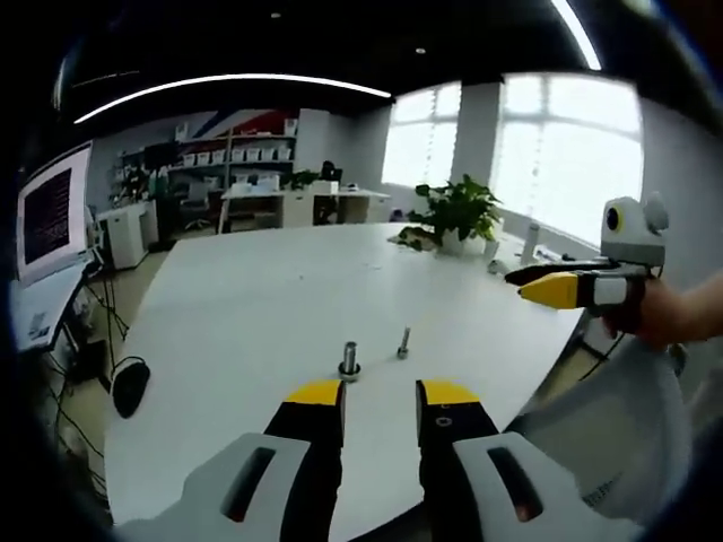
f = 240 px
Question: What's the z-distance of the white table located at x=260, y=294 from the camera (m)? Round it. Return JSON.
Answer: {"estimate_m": 0.55}

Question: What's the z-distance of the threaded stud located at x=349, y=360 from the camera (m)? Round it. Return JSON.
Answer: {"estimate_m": 0.34}

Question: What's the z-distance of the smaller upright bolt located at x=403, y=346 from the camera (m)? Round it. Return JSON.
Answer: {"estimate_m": 0.41}

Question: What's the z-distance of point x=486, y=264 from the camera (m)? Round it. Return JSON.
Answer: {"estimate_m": 1.00}

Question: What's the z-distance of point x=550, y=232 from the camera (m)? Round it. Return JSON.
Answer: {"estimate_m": 1.95}

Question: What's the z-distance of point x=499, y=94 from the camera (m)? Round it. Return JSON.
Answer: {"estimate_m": 1.99}

